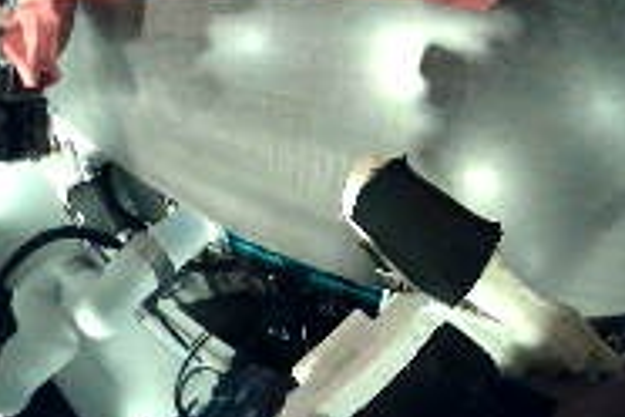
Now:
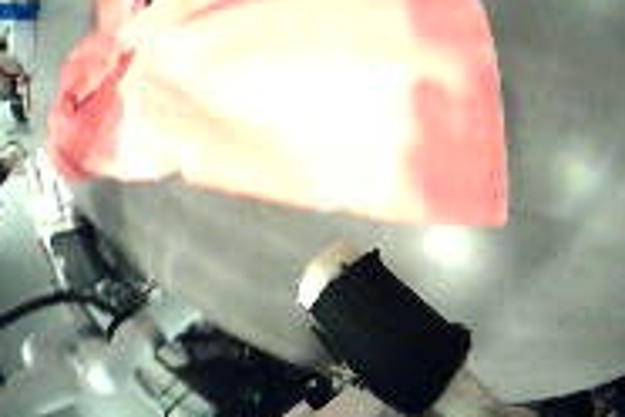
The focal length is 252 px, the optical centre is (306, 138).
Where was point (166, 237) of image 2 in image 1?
[160, 109]
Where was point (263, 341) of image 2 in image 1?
[293, 242]
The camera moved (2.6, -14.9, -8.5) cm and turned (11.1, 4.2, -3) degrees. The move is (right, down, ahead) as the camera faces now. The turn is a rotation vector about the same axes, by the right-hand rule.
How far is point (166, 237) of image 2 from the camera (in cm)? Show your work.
Match in image 1: (160, 109)
Lens distortion: too large to triangulate
Depth ≈ 35.5 cm
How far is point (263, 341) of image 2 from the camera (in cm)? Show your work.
Match in image 1: (293, 242)
Lens distortion: too large to triangulate
Depth ≈ 31.4 cm
